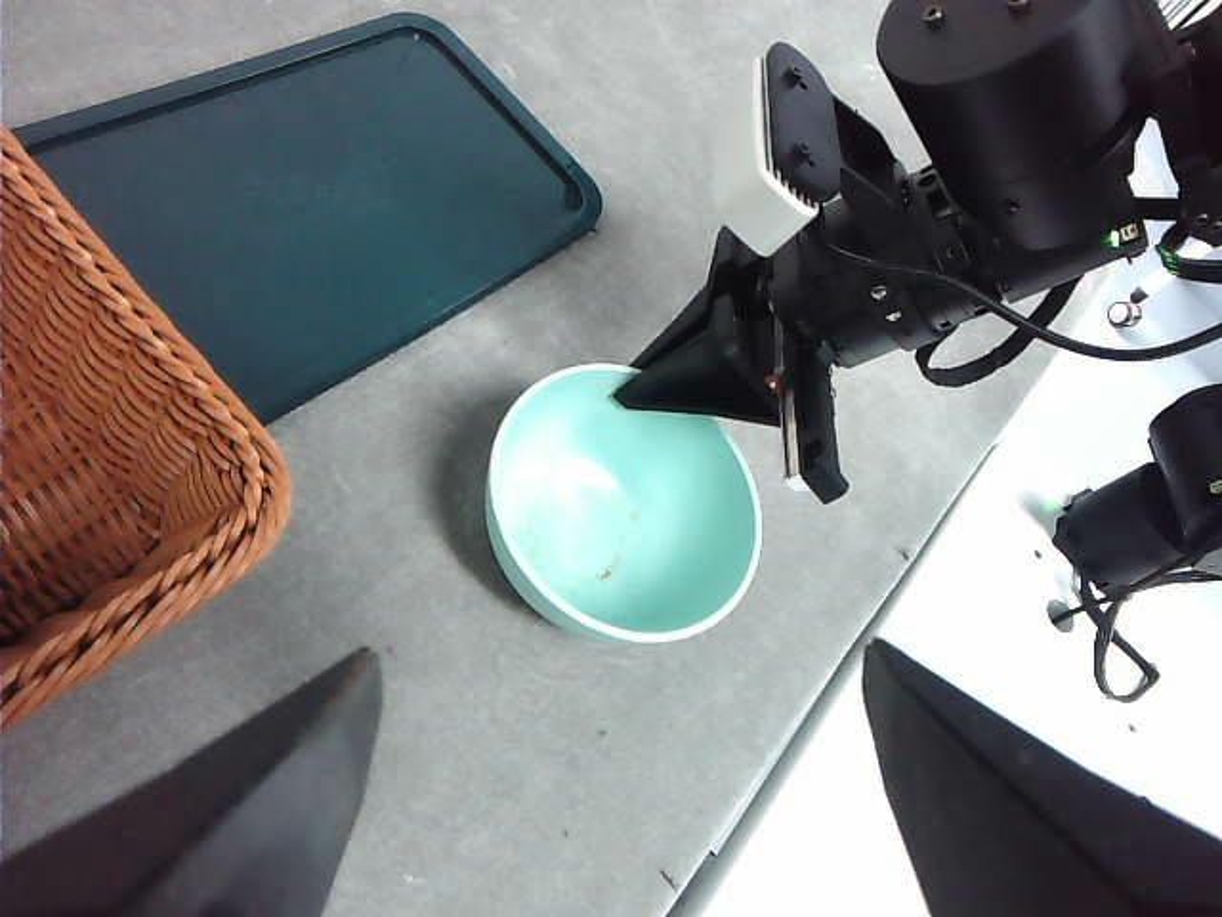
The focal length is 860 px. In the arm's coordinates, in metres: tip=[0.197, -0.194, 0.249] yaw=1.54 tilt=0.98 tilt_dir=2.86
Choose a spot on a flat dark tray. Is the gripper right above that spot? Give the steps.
Flat dark tray: at (308, 201)
Where the gripper would land: (396, 884)
Error right in the image ≈ -0.086 m
Error up in the image ≈ 0.284 m
Image right, in the arm's axes = (cos(yaw), sin(yaw)) = (cos(1.54), sin(1.54)) = (0.031, 1.000)
Image up, in the arm's axes = (-sin(yaw), cos(yaw)) = (-1.000, 0.031)
Move = error right * image right + error up * image up = -0.086 * (0.031, 1.000) + 0.284 * (-1.000, 0.031) = (-0.287, -0.077) m
Goal = tip + move = (0.197, -0.194) + (-0.287, -0.077) = (-0.090, -0.271) m
Distance to move = sqrt((-0.287)^2 + (-0.077)^2) = 0.297 m
Lined up (within 0.02 m)? 0.297 >= 0.02, so no
